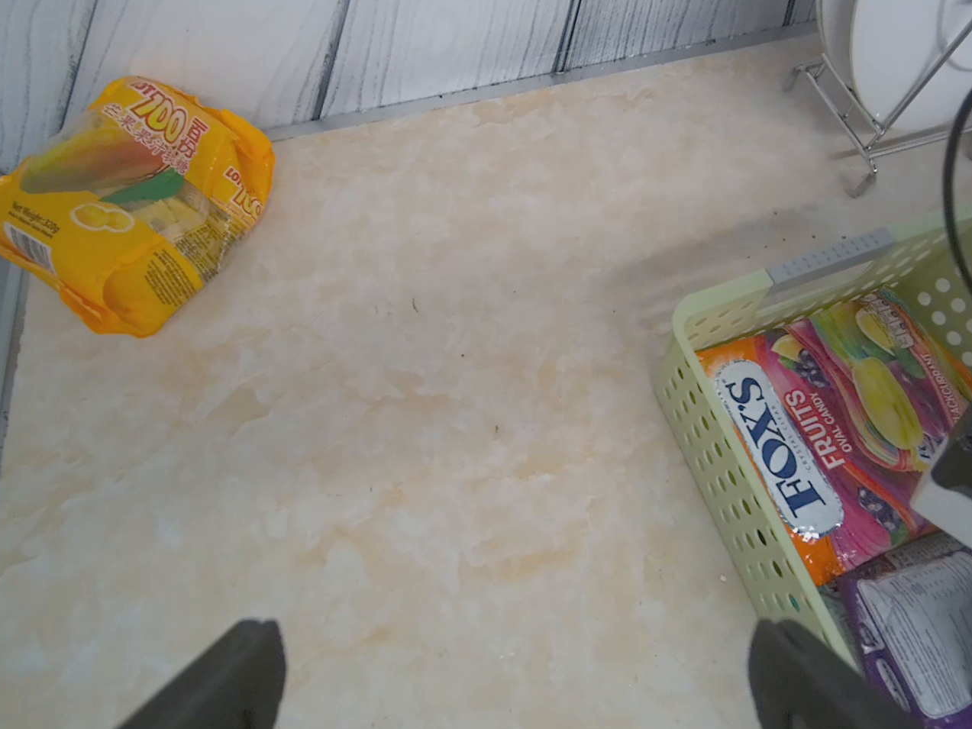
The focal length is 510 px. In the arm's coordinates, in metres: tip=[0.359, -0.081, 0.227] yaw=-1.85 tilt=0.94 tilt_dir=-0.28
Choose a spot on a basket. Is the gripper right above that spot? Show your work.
Basket: at (902, 257)
Going straight down, the gripper lands at: (501, 629)
Error right in the picture ≈ 0.244 m
Error up in the picture ≈ 0.186 m
Picture right, in the arm's axes = (cos(yaw), sin(yaw)) = (cos(-1.85), sin(-1.85)) = (-0.276, -0.961)
Picture up, in the arm's axes = (-sin(yaw), cos(yaw)) = (0.961, -0.276)
Move = error right × picture right + error up × picture up = 0.244 × (-0.276, -0.961) + 0.186 × (0.961, -0.276) = (0.111, -0.286) m
New position = tip + move = (0.359, -0.081) + (0.111, -0.286) = (0.470, -0.367) m
Distance to move = √(0.111² + (-0.286)²) = 0.307 m
Lined up (within 0.02 m)? 0.307 ≥ 0.02, so no
